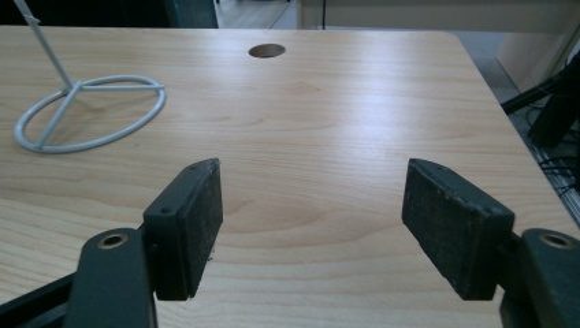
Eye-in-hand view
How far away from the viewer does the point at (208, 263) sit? The point at (208, 263) sits about 0.17 m away.
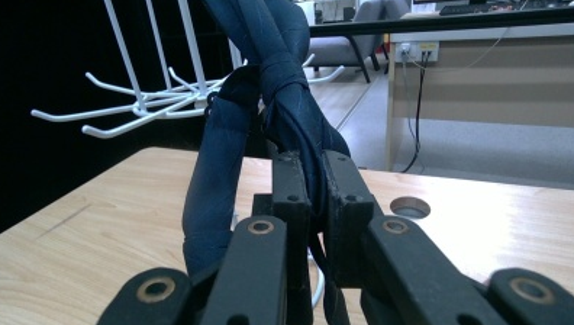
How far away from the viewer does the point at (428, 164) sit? The point at (428, 164) sits about 1.65 m away.
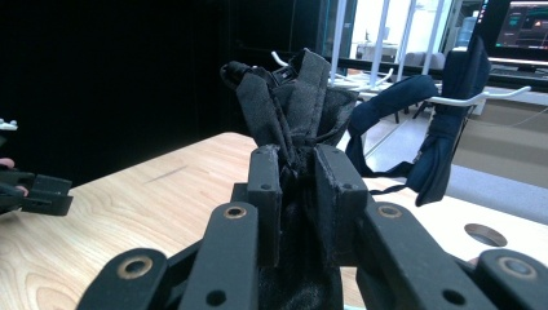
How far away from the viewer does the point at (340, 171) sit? The point at (340, 171) sits about 0.08 m away.
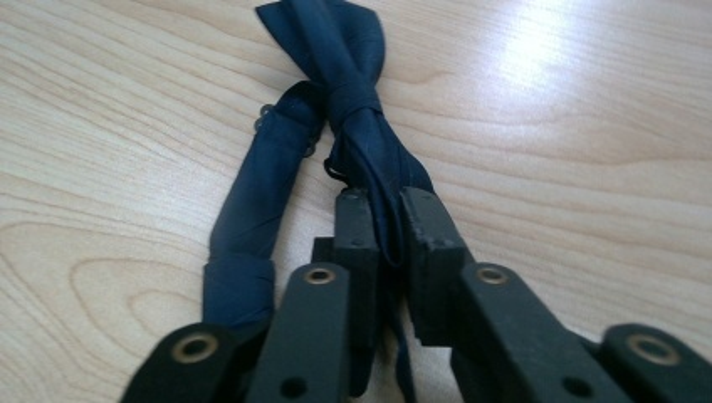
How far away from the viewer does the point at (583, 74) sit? The point at (583, 74) sits about 0.16 m away.
